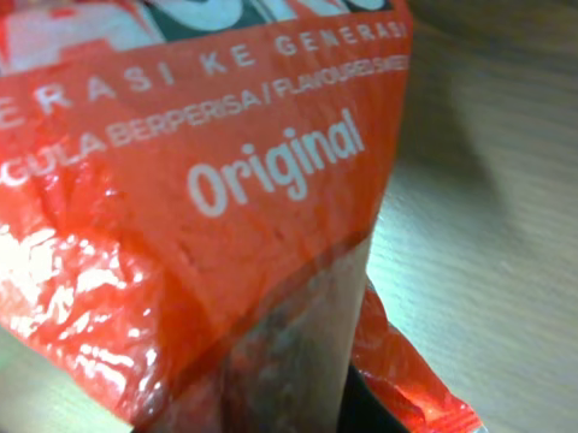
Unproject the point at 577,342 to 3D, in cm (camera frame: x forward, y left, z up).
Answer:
(16.9, -11.7, -5.1)

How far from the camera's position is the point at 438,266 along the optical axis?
175 millimetres

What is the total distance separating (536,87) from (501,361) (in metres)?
0.115

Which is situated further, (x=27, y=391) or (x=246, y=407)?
(x=27, y=391)

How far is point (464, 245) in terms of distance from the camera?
0.557 ft

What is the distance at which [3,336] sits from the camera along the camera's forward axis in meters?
0.277

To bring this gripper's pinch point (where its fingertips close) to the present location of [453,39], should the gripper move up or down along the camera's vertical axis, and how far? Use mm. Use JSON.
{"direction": "up", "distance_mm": 101}

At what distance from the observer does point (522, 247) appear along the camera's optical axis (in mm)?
164

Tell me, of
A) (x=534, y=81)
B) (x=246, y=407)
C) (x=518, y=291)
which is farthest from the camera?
(x=518, y=291)

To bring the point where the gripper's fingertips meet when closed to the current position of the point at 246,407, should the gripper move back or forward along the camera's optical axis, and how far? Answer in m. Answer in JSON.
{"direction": "back", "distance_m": 0.042}

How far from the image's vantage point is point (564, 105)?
5.79 inches

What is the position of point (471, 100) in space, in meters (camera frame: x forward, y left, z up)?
(0.154, -0.069, 0.044)

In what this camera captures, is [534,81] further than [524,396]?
No

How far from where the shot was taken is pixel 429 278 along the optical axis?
177mm

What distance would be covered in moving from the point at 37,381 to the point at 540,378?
0.320 m

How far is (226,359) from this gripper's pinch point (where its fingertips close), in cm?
4.4

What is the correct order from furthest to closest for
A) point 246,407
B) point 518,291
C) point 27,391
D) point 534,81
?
point 27,391 > point 518,291 > point 534,81 > point 246,407

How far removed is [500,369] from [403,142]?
11.0 cm

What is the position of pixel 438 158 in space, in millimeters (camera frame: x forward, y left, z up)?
(163, -60, 24)

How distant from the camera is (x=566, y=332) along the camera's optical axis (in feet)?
0.554

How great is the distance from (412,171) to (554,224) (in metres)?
0.056

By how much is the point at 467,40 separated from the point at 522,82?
0.97 inches

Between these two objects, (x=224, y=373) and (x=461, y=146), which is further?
(x=461, y=146)

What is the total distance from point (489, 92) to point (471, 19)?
0.027 metres

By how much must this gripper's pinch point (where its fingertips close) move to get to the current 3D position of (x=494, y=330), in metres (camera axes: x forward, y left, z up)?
(0.082, -0.097, -0.015)

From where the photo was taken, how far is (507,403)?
184mm

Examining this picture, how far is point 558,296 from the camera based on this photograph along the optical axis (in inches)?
6.53
